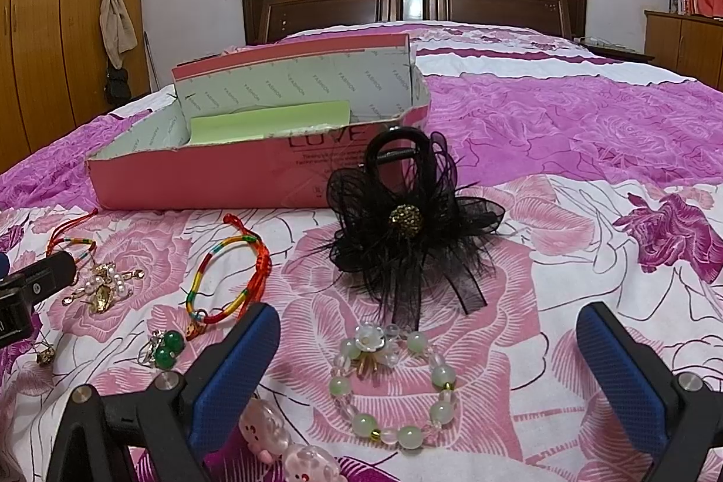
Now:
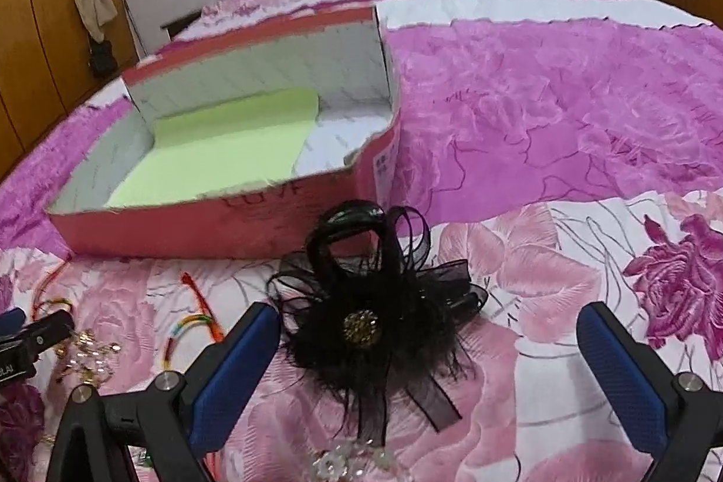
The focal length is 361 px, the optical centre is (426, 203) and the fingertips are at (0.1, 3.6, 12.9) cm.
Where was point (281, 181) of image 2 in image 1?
[340, 127]
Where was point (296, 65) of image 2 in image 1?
[335, 79]
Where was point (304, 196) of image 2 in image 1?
[357, 142]
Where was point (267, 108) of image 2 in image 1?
[303, 116]
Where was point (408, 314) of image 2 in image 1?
[442, 218]
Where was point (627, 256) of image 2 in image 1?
[615, 215]
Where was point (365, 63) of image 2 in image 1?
[395, 83]
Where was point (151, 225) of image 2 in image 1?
[206, 167]
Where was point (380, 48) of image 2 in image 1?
[408, 70]
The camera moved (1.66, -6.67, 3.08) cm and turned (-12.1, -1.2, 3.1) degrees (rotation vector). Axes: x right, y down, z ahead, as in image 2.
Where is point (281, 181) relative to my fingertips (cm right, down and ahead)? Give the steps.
In image 1: (340, 127)
Lens distortion: small
With the camera's turn undone = (340, 127) rotated by (12.1, 1.2, -3.1) degrees = (336, 48)
Shift in y = 48 − 181 = -133 px
Pixels from centre = 48 − 203 = -155 px
Depth = (focal length × move down − pixels from centre × move ahead) / shift = (361 × (-6.67) − (-155) × 3.08) / (-133) = (-2407.87 − (-477.4)) / (-133) = -1930.47 / (-133) = 14.5 cm
Right of the camera ≈ -6.2 cm
Down from the camera ≈ -0.9 cm
From the fingertips = (right, down, depth) − fingertips = (-6.2, -0.9, 14.5) − (0.1, 3.6, 12.9) = (-6.3, -4.5, 1.6) cm
Would closing now pinch that exact spot? no
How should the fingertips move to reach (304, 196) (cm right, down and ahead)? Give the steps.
In image 1: (357, 142)
Lens distortion: small
With the camera's turn undone = (357, 142) rotated by (12.1, 1.2, -3.1) degrees = (355, 64)
Shift in y = 64 − 196 = -132 px
Pixels from centre = 64 − 203 = -139 px
Depth = (focal length × move down − pixels from centre × move ahead) / shift = (361 × (-6.67) − (-139) × 3.08) / (-132) = (-2407.87 − (-428.12)) / (-132) = -1979.75 / (-132) = 15.0 cm
Right of the camera ≈ -5.3 cm
Down from the camera ≈ -0.3 cm
From the fingertips = (right, down, depth) − fingertips = (-5.3, -0.3, 15.0) − (0.1, 3.6, 12.9) = (-5.4, -3.9, 2.1) cm
Would closing now pinch that exact spot? no
